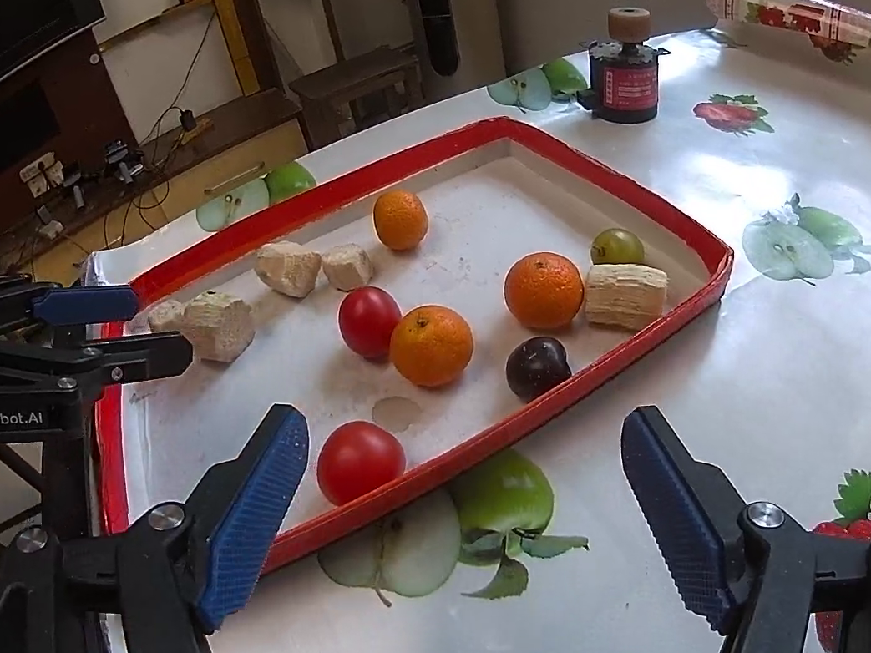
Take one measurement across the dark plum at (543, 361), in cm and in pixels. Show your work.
Real span ≈ 2.7 cm
Endpoints: (507, 383), (565, 349)
Span in pixels = √((565 − 507)² + (383 − 349)²) = 67 px
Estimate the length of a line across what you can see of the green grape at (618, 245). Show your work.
Real span ≈ 2.7 cm
Endpoints: (591, 245), (644, 245)
Span in pixels = 644 − 591 = 53 px
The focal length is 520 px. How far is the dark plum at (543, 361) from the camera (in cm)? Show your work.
Distance from the camera = focal length × real span ÷ span in pixels = 520 × 2.7 ÷ 67 = 21.0 cm
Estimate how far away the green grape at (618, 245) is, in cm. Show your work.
Distance from the camera = focal length × real span ÷ span in pixels = 520 × 2.7 ÷ 53 = 26.5 cm
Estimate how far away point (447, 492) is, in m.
0.19
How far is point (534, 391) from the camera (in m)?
0.20
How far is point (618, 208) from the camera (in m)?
0.29
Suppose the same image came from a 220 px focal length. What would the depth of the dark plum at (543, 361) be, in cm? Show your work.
Distance from the camera = focal length × real span ÷ span in pixels = 220 × 2.7 ÷ 67 = 8.9 cm
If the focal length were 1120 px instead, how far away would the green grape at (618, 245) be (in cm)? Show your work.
Distance from the camera = focal length × real span ÷ span in pixels = 1120 × 2.7 ÷ 53 = 57.1 cm
